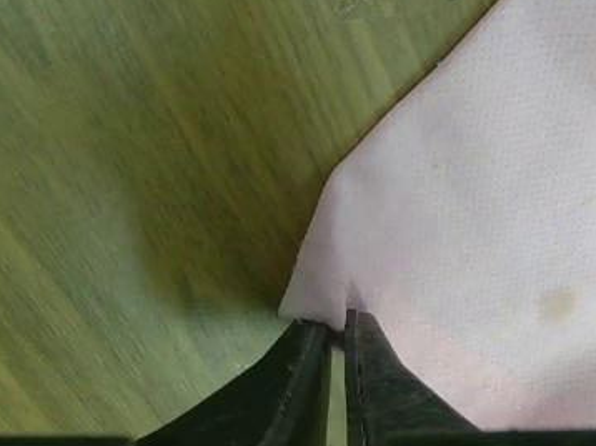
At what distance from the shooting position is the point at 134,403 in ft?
0.51

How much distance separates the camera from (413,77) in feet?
0.43

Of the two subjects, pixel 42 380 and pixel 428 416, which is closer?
pixel 428 416

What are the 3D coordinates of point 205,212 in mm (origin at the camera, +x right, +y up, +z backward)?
(-19, 2, -138)

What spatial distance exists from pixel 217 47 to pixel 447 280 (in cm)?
7.2

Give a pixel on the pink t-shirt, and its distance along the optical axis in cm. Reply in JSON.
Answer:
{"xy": [575, 178], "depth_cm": 14.3}

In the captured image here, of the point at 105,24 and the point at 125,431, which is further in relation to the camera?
the point at 125,431

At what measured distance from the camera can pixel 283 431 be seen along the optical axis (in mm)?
82

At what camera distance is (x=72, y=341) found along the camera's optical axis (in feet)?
0.48

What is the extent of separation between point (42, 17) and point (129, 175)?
0.03m

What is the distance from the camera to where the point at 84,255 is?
139 millimetres

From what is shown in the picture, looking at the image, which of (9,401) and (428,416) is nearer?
(428,416)

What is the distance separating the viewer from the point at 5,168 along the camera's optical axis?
13.0 centimetres

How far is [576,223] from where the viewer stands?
14.8cm

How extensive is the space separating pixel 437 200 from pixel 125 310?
72 mm

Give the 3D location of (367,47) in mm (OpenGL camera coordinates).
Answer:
(14, 34, -127)

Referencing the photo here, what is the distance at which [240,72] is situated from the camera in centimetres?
12.7

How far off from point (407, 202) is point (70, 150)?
0.225ft
